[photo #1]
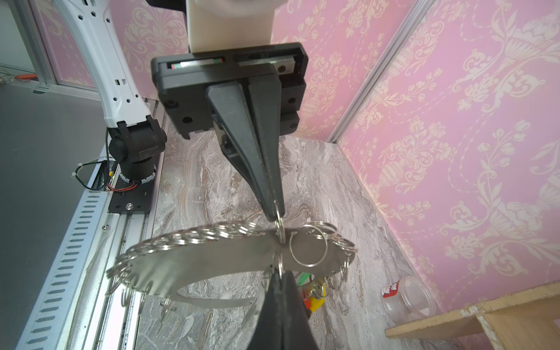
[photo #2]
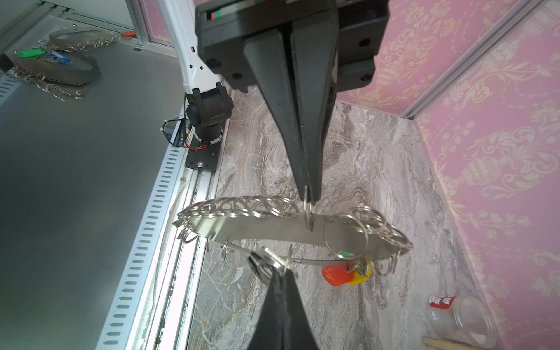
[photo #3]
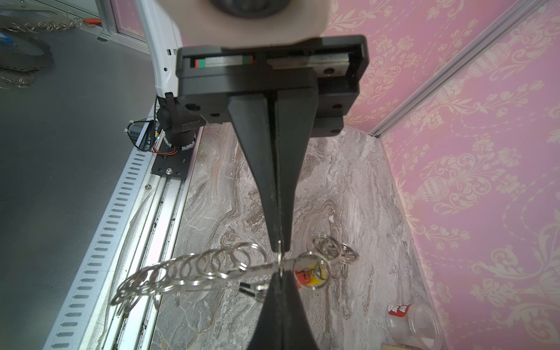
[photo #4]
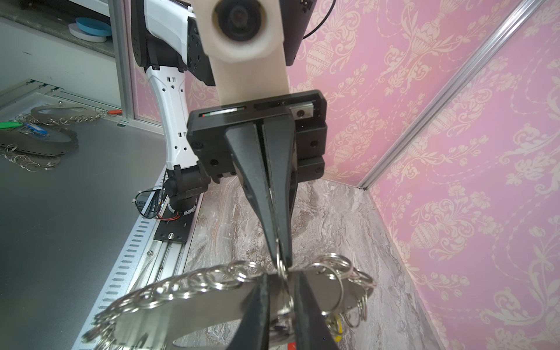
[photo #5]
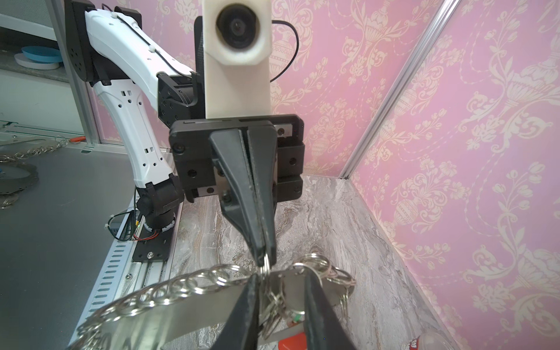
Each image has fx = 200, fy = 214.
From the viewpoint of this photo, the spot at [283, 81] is 68.5 cm away.
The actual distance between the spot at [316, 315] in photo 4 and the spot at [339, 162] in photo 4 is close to 87.7 cm.
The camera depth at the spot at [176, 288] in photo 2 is 35.9 cm.
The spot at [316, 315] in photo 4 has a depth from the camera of 6.7 cm.
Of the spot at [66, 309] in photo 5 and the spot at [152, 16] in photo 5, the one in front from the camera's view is the spot at [66, 309] in photo 5.
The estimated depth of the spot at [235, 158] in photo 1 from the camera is 15.1 cm.
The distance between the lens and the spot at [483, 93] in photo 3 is 58.9 cm.
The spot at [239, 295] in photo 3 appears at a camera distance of 39.4 cm.
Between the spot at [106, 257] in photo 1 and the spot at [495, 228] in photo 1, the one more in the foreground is the spot at [106, 257] in photo 1.
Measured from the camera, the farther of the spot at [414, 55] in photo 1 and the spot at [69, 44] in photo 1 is the spot at [414, 55] in photo 1.
